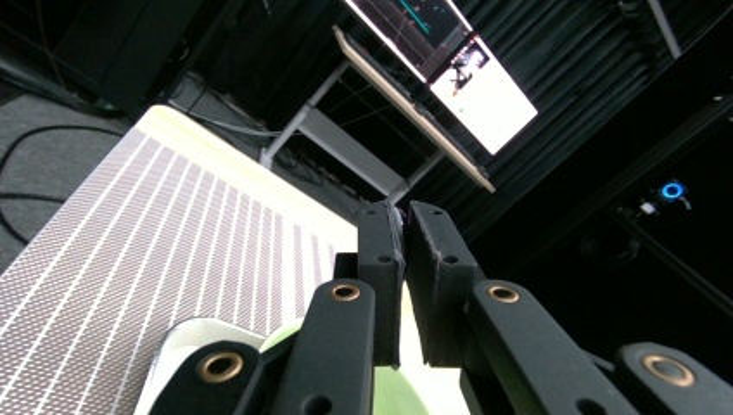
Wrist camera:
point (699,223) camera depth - 53.5 in
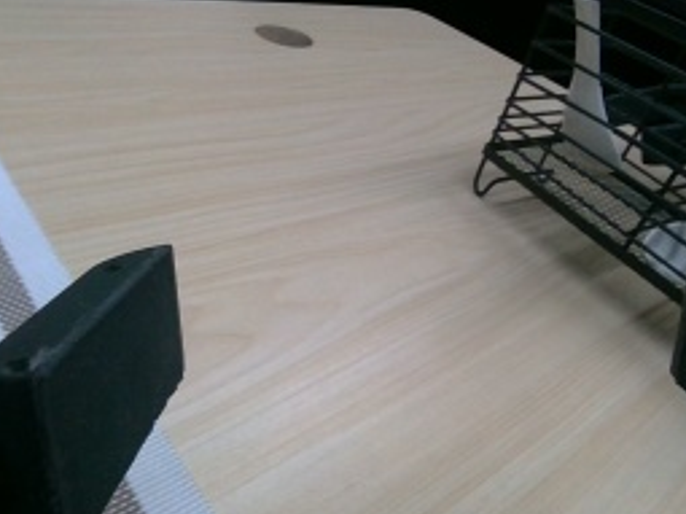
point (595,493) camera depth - 7.7 in
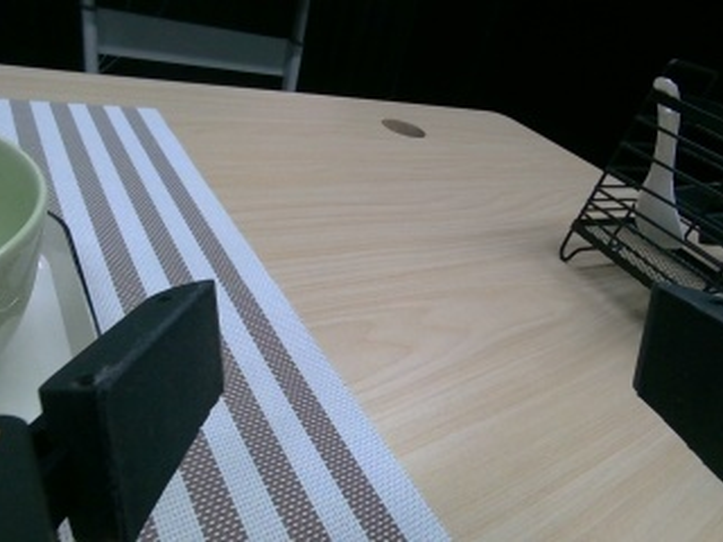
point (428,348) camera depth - 9.5 in
